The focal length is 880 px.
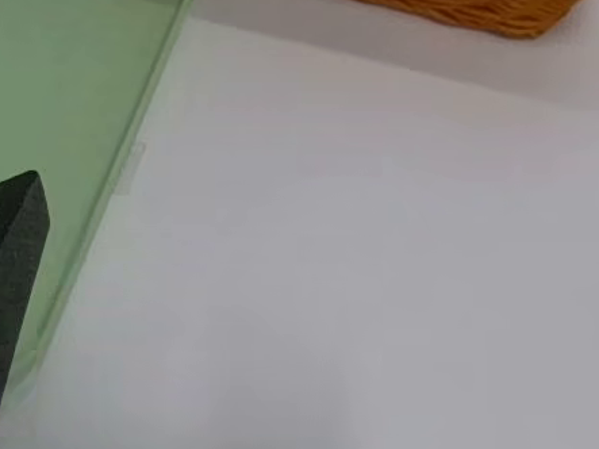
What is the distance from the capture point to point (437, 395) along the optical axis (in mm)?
331

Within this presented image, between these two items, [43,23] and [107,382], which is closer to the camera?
[107,382]

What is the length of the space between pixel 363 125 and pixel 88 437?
0.624 ft

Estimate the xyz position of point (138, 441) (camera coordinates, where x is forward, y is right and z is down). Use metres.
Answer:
(0.304, -0.056, 0.076)

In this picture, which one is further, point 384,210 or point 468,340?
point 384,210

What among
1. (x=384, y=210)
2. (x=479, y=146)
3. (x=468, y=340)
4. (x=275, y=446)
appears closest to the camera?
(x=275, y=446)

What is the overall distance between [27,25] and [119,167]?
0.097m

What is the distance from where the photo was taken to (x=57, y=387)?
1.024 feet

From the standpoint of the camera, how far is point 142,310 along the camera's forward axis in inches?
13.18

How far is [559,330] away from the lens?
1.172 ft

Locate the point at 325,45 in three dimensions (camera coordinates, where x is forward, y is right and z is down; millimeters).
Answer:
(438, 13, -89)

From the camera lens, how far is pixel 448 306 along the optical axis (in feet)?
1.171

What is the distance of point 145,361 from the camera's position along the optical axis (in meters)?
0.323

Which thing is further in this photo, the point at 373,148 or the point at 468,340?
the point at 373,148

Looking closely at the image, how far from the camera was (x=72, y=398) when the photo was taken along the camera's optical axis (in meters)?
0.310

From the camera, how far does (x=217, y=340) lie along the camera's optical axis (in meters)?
0.332

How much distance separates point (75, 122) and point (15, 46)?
5.4cm

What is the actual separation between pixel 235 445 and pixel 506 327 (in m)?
0.121

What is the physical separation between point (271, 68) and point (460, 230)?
0.121 meters

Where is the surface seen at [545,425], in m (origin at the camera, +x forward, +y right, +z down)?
(0.331, 0.093, 0.076)

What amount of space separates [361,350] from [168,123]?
13.6 centimetres

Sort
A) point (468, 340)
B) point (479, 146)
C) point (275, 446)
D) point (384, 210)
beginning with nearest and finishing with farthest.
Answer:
point (275, 446) < point (468, 340) < point (384, 210) < point (479, 146)

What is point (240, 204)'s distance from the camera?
372 mm
